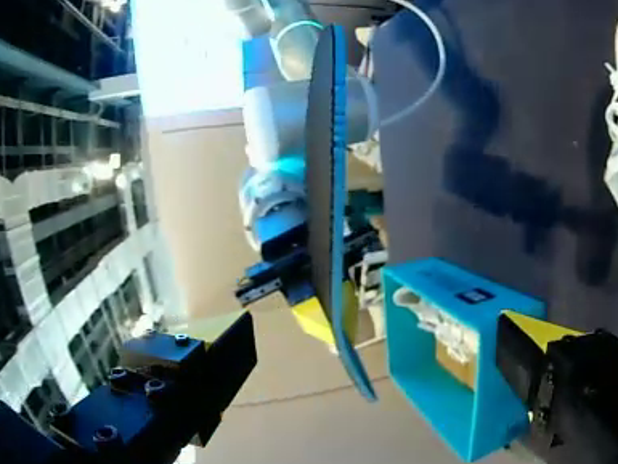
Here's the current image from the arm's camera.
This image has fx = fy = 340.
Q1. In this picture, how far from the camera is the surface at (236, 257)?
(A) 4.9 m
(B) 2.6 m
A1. B

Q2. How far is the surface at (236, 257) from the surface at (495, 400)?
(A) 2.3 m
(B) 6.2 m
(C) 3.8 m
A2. A

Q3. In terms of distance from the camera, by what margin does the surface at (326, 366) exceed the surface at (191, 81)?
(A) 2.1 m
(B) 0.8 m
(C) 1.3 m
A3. B

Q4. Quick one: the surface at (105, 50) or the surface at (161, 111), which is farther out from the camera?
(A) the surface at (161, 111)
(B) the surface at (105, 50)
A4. B

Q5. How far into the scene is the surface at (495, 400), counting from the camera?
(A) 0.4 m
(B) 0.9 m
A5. A

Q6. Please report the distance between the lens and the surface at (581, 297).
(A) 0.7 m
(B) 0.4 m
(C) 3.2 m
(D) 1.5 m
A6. B

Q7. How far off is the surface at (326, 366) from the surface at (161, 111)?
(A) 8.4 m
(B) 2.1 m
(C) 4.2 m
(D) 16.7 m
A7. B

